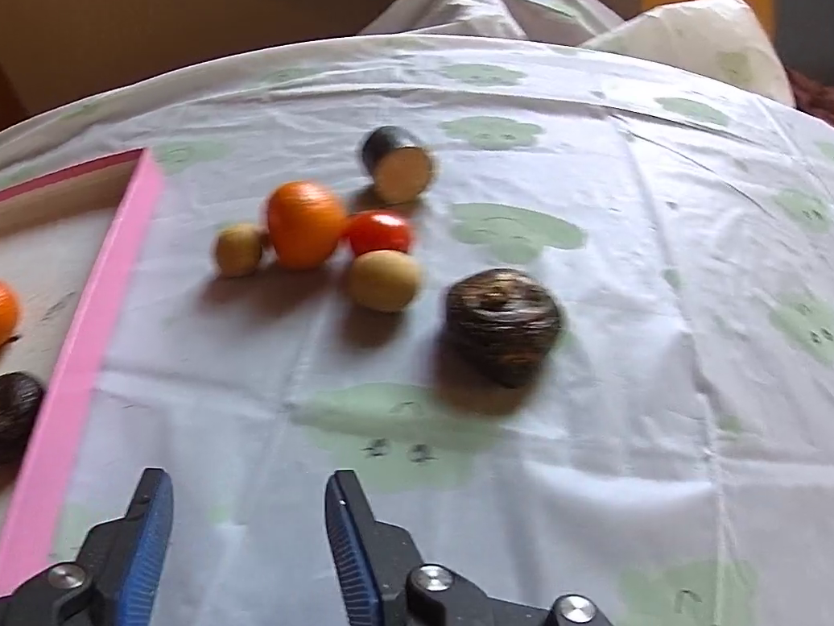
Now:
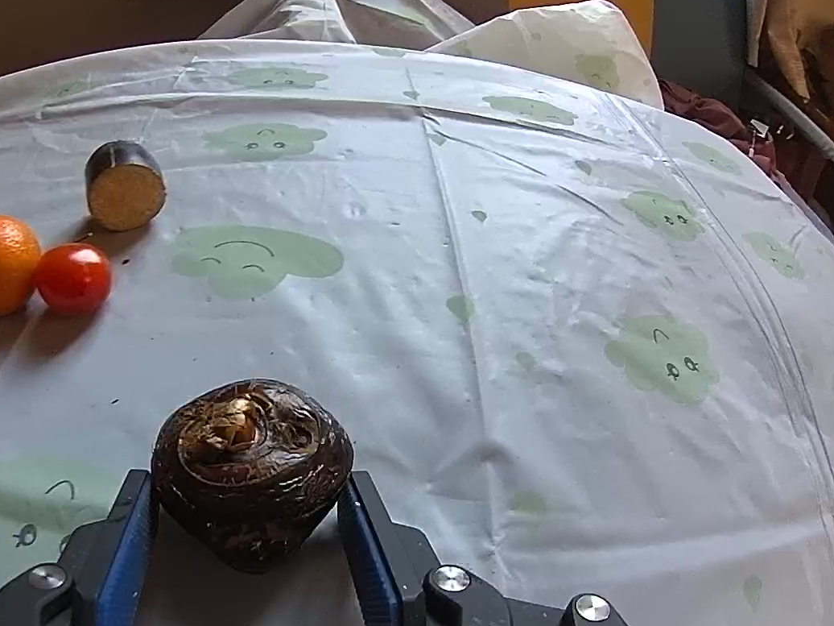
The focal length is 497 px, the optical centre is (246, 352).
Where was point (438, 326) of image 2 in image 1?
[658, 292]
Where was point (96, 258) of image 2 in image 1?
[397, 222]
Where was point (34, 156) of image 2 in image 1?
[277, 134]
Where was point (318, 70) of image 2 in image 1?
[516, 68]
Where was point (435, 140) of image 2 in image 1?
[628, 138]
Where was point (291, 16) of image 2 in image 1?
[463, 10]
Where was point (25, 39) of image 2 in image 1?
[175, 28]
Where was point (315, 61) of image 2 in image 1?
[508, 59]
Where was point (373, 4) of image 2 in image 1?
out of view
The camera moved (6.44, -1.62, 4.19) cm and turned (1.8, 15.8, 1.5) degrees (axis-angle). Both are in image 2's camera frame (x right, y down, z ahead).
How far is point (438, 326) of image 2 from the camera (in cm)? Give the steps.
In image 1: (658, 292)
Lens distortion: too large to triangulate
Depth by eye ≈ 16.4 cm
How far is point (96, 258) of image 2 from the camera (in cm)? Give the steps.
In image 1: (397, 222)
Lens distortion: too large to triangulate
Depth by eye ≈ 17.7 cm
